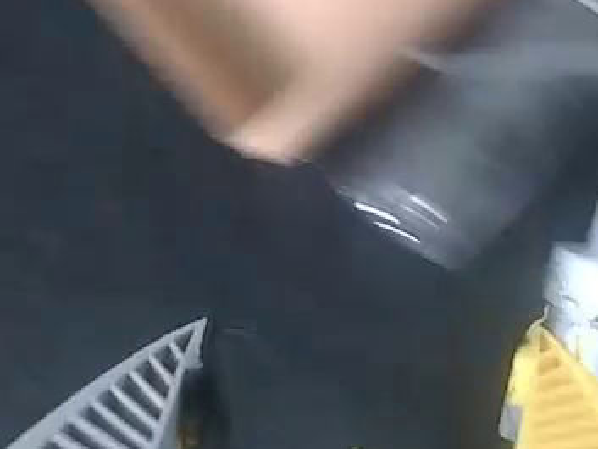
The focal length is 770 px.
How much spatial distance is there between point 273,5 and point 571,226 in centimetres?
11.6

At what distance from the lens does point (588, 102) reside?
0.232 meters

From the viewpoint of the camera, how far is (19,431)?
27.7 centimetres

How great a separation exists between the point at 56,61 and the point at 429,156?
131 millimetres

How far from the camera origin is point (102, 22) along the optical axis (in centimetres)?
25.9

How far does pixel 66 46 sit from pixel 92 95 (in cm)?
1.9

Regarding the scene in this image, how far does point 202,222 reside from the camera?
25.9 centimetres

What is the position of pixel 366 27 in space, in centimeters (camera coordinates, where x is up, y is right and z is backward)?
(6.2, 2.1, -24.2)

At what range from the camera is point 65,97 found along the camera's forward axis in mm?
264

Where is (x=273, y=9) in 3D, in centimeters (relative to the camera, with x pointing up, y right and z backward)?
(6.9, -0.8, -24.8)

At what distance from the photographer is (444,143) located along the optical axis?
0.792ft

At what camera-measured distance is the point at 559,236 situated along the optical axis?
0.237 m

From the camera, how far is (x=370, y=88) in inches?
9.59

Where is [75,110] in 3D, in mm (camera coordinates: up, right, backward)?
(39, -77, -264)

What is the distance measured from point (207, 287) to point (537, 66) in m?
0.127

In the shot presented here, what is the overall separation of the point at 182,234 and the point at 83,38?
75 mm

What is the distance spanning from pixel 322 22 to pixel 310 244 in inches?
2.81

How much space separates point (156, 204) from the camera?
0.856 ft
